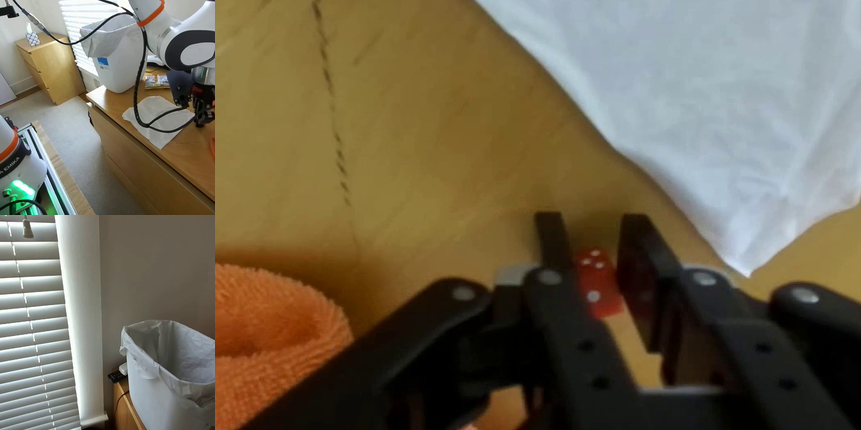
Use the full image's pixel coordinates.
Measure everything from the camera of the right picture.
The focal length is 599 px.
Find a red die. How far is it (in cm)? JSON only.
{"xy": [597, 281], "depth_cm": 17.0}
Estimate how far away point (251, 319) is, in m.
0.17
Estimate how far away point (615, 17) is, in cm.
15.1
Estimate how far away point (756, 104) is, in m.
0.16
